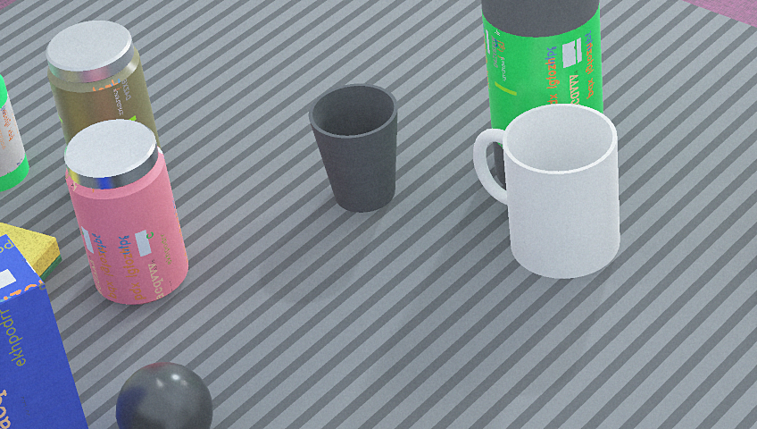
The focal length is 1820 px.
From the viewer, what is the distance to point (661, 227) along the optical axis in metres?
1.389

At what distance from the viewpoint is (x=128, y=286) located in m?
1.365

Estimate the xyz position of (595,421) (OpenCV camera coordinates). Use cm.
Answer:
(14.9, 14.2, 124.3)

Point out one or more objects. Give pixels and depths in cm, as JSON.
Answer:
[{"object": "cup", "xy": [361, 155], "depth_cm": 139.4}, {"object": "jar", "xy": [126, 212], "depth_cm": 132.0}]

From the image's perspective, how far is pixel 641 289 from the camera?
4.393 ft

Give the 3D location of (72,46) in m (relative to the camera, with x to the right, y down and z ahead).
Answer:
(-0.237, -0.130, 1.409)

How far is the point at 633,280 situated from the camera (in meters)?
1.347

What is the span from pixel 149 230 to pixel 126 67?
14.5 cm

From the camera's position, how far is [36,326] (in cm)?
117.3

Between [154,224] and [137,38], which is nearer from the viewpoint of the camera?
[154,224]

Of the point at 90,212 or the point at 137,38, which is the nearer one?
the point at 90,212

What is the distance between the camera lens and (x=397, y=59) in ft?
5.234

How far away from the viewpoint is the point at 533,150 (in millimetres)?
1374

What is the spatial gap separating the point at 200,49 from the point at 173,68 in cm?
3.4

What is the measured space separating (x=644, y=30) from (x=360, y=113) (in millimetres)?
298

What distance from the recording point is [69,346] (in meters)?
1.357

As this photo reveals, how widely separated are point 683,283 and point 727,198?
103mm
